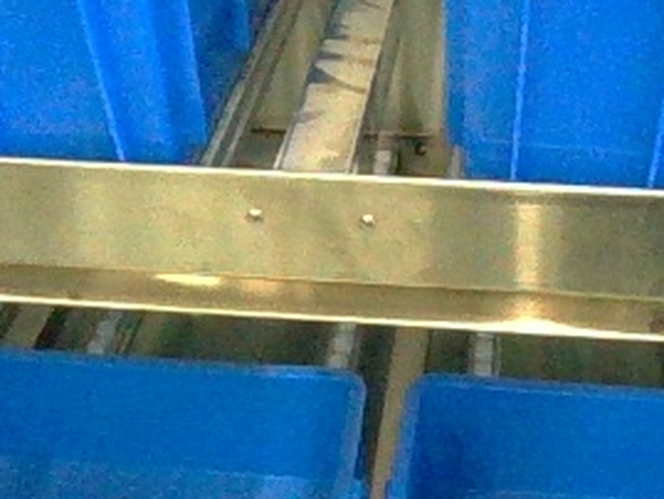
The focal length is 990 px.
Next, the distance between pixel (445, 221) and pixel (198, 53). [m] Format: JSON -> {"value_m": 0.162}
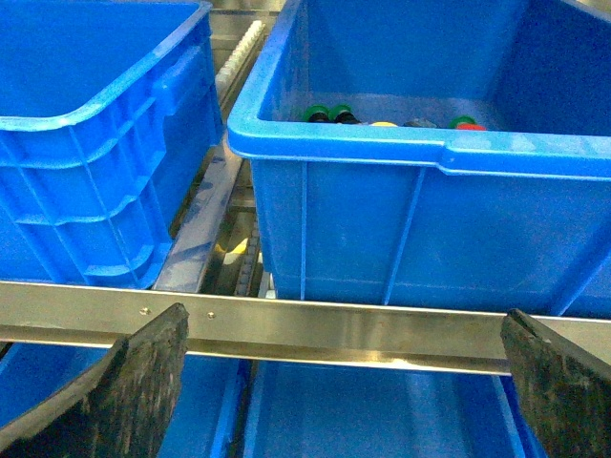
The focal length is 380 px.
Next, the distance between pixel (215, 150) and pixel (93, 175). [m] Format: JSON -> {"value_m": 0.264}
